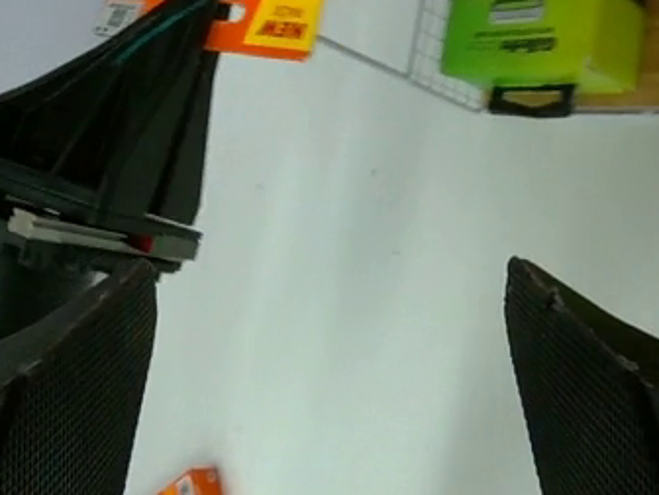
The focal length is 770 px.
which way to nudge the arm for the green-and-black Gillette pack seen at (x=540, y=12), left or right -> right
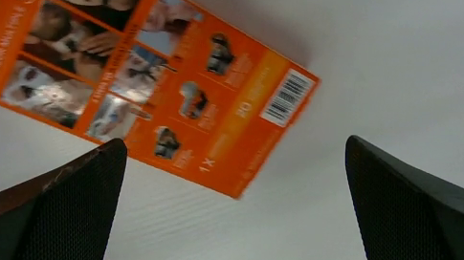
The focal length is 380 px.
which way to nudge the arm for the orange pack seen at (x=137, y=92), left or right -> left
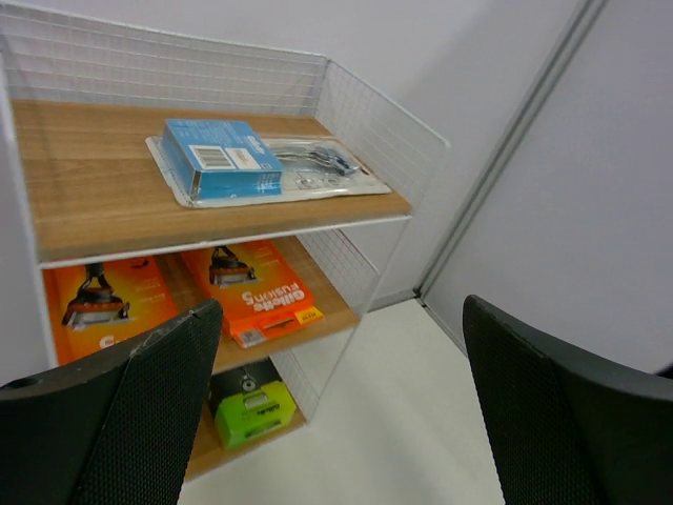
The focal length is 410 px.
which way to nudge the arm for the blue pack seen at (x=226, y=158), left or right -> left
